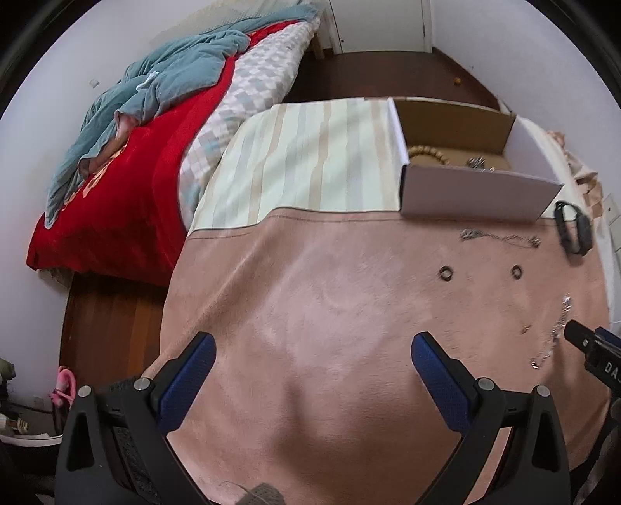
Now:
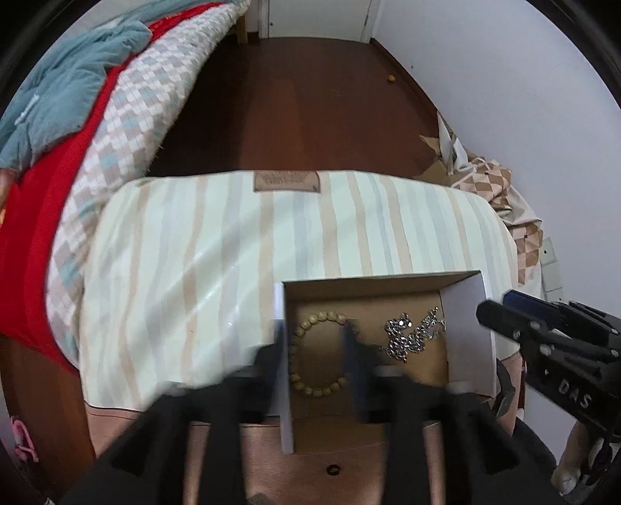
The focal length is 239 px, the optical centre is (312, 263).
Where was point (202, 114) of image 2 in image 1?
hidden
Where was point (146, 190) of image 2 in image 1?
[284, 107]
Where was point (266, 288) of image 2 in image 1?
[379, 136]
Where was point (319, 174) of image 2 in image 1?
[406, 96]
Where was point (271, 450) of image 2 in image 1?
[383, 242]
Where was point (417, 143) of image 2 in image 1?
hidden
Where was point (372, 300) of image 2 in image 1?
[454, 148]
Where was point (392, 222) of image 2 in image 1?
hidden
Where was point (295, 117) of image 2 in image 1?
hidden
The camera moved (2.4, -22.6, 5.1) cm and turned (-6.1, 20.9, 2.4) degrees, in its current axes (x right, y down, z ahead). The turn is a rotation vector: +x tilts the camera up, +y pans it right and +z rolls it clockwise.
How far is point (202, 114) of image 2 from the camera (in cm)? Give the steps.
In image 1: hidden, so can't triangulate
Depth by eye: about 89.3 cm
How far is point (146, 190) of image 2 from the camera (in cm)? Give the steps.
In image 1: (284, 107)
Lens distortion: too large to triangulate
Depth by eye: about 24.1 cm
